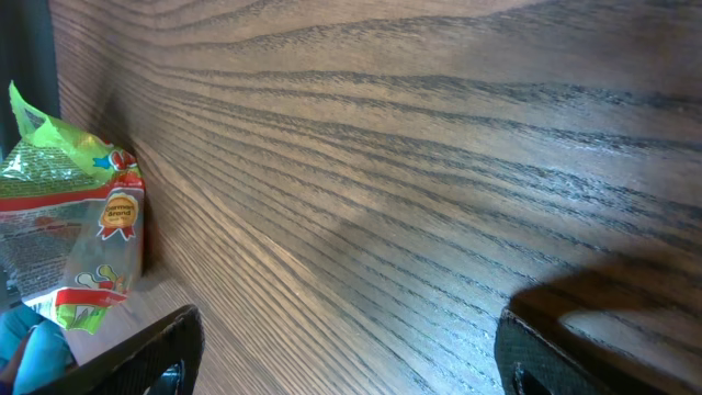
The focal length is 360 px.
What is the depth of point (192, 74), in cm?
17.4
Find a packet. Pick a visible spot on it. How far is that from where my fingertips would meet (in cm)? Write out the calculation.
Where the fingertips would meet: pixel (346, 326), depth: about 9.5 cm
Packet: pixel (71, 182), depth: about 21.7 cm
Forward = object depth - fingertip depth = 21.7 - 9.5 = 12.2 cm
Right of the fingertips: about -17.0 cm
Down from the fingertips: about -4.3 cm
Total distance = sqrt(forward^2 + right^2 + down^2) = sqrt(12.2^2 + (-17.0)^2 + (-4.3)^2) = 21.4 cm
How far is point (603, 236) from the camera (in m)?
0.080
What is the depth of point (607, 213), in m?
0.079
